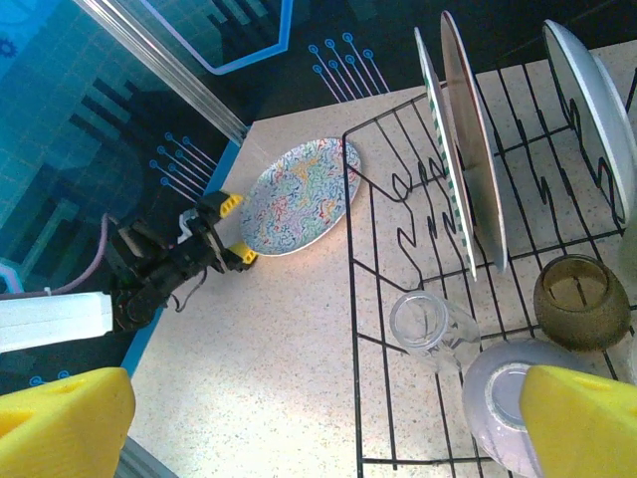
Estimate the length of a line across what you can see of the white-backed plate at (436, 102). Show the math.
Actual size ≈ 19.4 cm
Edges: (426, 50), (475, 279)
Size in the image = sqrt((475 - 426)^2 + (279 - 50)^2) = 234 px
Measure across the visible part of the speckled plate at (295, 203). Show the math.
Actual size ≈ 22.7 cm
Edges: (248, 245), (342, 159)
Size in the image = sqrt((342 - 248)^2 + (245 - 159)^2) = 127 px
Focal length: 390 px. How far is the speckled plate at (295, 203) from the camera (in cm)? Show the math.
Distance from the camera = focal length * actual size / size in the image = 390 * 22.7 / 127 = 69.7 cm
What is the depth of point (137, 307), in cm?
52.0
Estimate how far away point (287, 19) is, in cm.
63.8
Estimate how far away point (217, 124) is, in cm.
94.3
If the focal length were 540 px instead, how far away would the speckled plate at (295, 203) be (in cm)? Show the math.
Distance from the camera = focal length * actual size / size in the image = 540 * 22.7 / 127 = 96.5 cm
